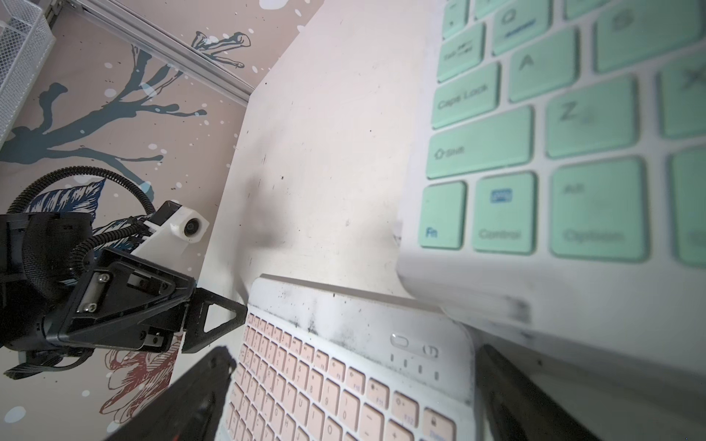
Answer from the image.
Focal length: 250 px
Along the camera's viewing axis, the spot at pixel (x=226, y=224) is 466 millimeters out.
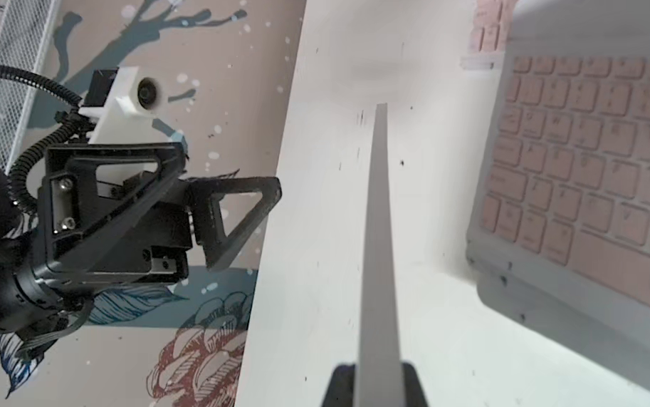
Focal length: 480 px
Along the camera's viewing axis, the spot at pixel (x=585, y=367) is 256 millimeters out.
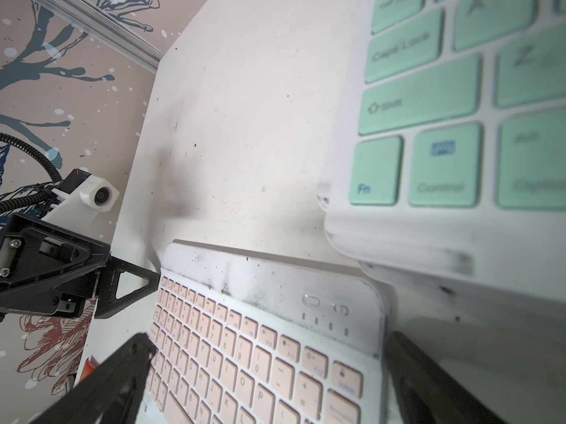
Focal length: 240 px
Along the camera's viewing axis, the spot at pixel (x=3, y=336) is 431 millimeters out.
